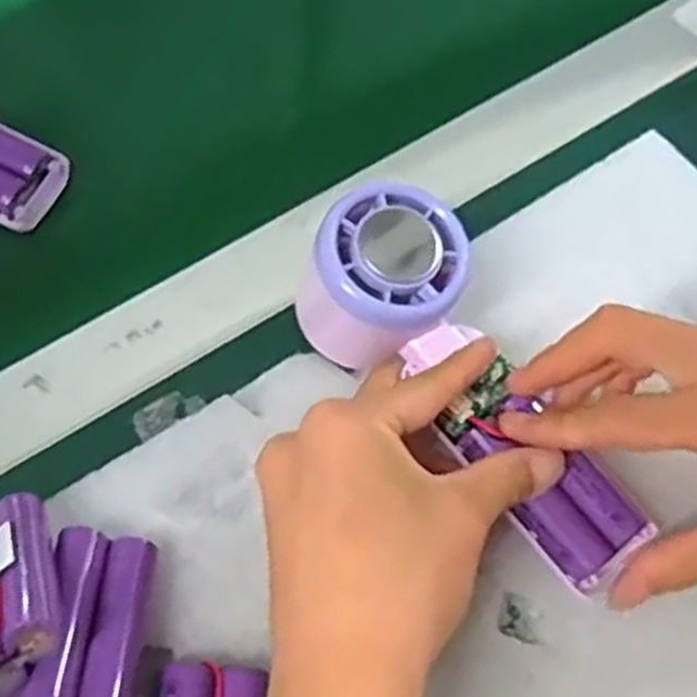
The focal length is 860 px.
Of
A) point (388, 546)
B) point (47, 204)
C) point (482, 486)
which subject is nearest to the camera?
point (388, 546)

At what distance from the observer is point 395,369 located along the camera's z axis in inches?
12.90

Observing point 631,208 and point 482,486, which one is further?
point 631,208

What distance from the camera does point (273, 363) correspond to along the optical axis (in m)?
0.357

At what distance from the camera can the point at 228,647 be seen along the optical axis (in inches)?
11.78

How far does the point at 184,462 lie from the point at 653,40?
32.0 centimetres

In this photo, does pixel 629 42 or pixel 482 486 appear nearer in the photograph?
pixel 482 486

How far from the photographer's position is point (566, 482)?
315mm

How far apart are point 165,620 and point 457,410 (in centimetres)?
13.1

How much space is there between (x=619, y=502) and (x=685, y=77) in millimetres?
238

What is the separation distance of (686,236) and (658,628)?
6.78 inches

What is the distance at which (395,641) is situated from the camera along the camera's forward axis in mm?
234

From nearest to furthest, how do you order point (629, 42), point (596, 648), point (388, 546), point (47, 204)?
point (388, 546) < point (596, 648) < point (47, 204) < point (629, 42)

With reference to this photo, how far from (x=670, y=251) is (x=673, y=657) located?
174mm

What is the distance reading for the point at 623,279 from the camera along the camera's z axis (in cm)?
38.4

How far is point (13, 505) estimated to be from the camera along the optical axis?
0.292m

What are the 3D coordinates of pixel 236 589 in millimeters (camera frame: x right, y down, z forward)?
(-42, 89, 310)

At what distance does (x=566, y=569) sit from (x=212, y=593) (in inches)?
5.03

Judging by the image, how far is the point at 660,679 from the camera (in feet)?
1.001

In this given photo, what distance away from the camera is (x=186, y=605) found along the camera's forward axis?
1.001 feet

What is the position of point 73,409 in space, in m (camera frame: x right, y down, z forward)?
(-0.114, 0.026, 0.347)

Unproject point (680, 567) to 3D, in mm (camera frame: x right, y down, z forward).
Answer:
(113, 76, 298)

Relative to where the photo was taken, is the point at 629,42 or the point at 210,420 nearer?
the point at 210,420
